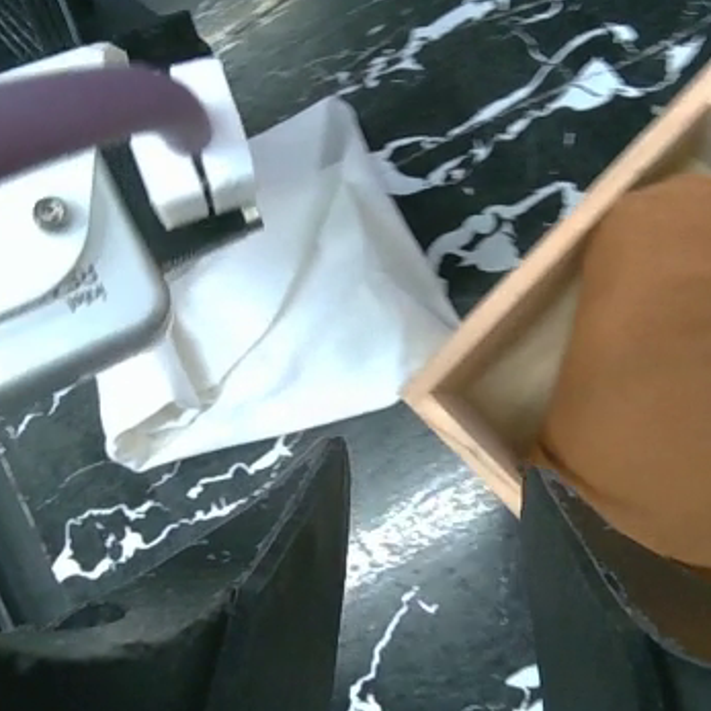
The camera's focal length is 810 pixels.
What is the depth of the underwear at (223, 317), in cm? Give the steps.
Physical size ≈ 12.0 cm
Endpoints: (99, 379), (408, 227)
Size in the image = √((408 − 99)² + (379 − 227)²) = 344 px
Distance from the camera = focal length × physical size ÷ size in the image = 810 × 12.0 ÷ 344 = 28.3 cm
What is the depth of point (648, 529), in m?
0.206
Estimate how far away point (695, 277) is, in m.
0.202
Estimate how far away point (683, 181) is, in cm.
20.8
